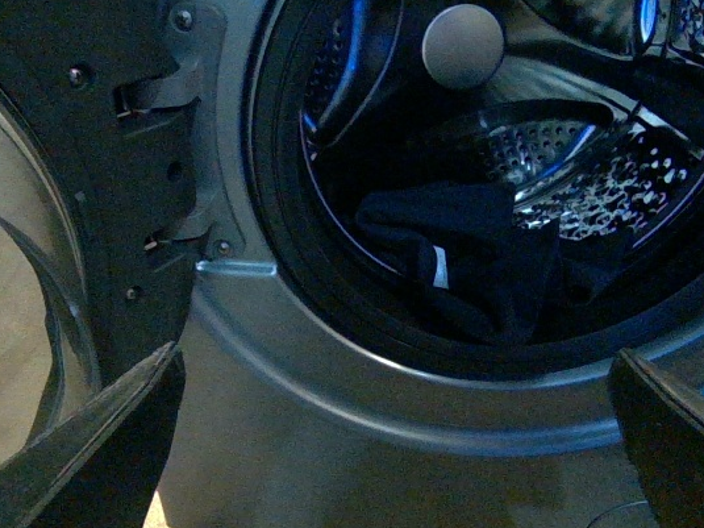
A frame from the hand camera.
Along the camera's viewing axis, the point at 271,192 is thirty-four centimetres out.
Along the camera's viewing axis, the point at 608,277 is forty centimetres out.
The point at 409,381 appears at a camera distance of forty-three centimetres.
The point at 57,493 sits six centimetres from the camera.
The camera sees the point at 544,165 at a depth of seventy-nine centimetres.
